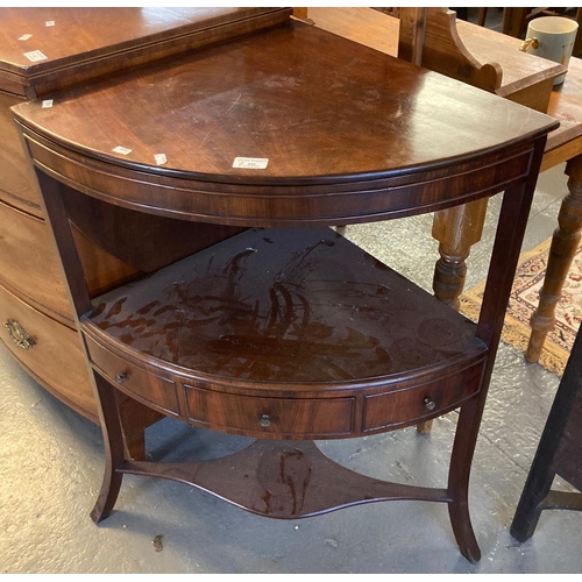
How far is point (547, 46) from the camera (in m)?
1.406
